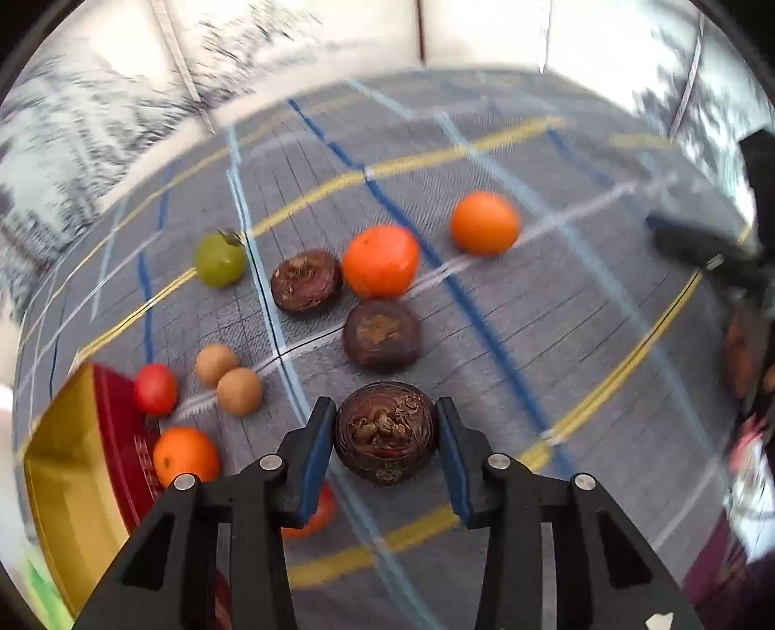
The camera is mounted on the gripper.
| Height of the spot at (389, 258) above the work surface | 3 cm. |
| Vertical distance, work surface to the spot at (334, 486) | 0 cm. |
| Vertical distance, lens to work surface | 14 cm. |
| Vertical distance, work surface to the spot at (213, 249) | 3 cm. |
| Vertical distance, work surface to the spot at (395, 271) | 3 cm. |
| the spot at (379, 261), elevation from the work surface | 3 cm. |
